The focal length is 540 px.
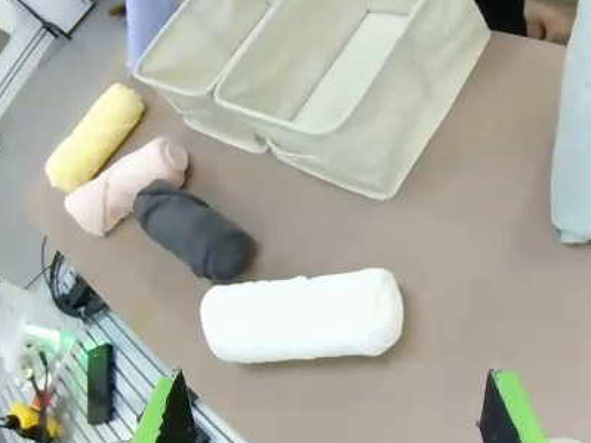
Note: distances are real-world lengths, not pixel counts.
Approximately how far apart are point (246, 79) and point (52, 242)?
0.554 meters

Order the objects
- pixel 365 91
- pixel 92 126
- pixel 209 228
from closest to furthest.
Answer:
pixel 365 91
pixel 209 228
pixel 92 126

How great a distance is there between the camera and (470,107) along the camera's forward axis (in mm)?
617

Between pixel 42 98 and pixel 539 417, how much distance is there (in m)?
3.915

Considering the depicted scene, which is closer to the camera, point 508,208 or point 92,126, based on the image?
point 508,208

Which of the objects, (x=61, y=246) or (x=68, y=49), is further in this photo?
(x=68, y=49)

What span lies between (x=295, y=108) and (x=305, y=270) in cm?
24.7

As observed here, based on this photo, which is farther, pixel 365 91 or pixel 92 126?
pixel 92 126

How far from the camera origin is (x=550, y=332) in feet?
1.511

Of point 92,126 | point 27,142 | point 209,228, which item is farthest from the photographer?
point 27,142

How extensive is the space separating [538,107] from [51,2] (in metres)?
4.178

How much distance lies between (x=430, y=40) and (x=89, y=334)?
0.850 m

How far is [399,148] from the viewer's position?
0.592m

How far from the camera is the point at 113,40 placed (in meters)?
3.292

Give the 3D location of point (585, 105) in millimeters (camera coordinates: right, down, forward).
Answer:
(256, -105, 422)

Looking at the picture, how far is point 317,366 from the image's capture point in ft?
1.892

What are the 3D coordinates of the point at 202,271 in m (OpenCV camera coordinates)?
(-0.116, 0.062, 0.659)

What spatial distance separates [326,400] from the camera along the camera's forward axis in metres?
0.553

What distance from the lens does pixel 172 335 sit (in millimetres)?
709

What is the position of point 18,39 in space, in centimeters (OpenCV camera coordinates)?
(-226.7, -148.3, 382.2)

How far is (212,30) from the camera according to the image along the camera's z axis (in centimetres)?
86.1

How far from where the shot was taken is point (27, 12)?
3795mm

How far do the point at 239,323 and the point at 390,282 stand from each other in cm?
16.2
